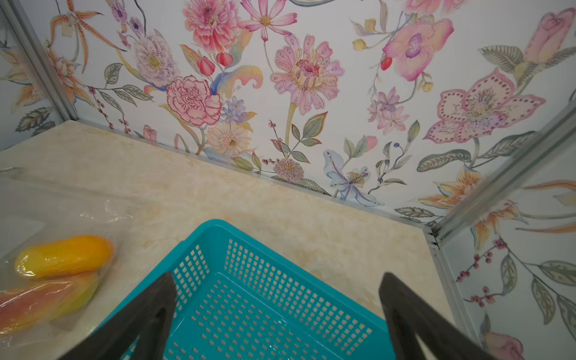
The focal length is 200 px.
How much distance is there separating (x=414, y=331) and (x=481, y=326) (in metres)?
0.59

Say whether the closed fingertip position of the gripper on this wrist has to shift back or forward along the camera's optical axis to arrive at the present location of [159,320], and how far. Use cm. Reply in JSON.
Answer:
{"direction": "back", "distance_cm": 1.8}

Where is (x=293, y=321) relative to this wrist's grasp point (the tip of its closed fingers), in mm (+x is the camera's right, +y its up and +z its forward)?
(20, -190, 254)

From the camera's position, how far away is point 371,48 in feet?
1.25

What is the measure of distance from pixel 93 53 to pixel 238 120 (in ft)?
1.27

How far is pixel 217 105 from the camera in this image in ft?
1.69

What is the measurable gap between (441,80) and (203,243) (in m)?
0.53

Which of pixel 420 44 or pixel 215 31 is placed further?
pixel 215 31

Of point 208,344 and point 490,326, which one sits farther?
point 490,326

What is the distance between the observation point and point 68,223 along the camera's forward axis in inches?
16.05

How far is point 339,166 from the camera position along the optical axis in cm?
54.6

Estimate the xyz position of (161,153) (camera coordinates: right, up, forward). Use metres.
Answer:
(-0.350, 0.053, 0.590)

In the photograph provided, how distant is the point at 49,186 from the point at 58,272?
10.77 inches

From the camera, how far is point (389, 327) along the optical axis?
9.2 centimetres

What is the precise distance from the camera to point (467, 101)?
40.1 centimetres

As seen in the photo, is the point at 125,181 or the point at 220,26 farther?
the point at 125,181

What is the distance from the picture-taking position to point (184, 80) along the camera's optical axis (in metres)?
0.49

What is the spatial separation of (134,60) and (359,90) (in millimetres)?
536

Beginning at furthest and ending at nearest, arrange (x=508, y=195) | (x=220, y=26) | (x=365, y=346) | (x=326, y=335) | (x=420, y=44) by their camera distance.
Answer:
(x=508, y=195), (x=220, y=26), (x=420, y=44), (x=326, y=335), (x=365, y=346)

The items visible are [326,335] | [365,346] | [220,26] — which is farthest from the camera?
[220,26]

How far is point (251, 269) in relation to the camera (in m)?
0.35

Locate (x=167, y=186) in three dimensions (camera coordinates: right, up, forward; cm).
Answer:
(-29.2, -3.4, 51.7)

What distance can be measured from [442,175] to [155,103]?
77.2 cm

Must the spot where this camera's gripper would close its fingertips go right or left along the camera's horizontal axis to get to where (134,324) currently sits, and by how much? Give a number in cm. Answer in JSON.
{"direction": "left", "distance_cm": 4.7}

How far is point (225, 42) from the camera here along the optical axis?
42.3 centimetres

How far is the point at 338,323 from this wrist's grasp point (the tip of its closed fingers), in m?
0.28

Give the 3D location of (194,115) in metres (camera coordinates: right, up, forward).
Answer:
(-0.235, 0.146, 0.548)
